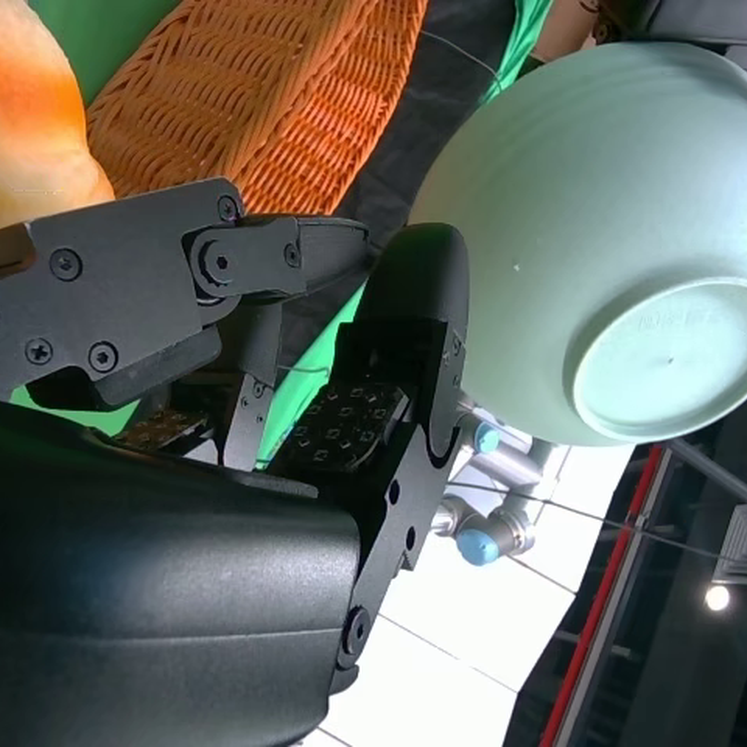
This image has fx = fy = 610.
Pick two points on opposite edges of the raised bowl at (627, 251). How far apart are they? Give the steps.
True span ≈ 17.3 cm
Edges: (569, 57), (690, 432)
Apparent span = √((690 - 569)² + (432 - 57)²) = 394 px
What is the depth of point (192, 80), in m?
0.27
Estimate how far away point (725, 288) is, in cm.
22.7
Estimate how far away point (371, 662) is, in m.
1.92
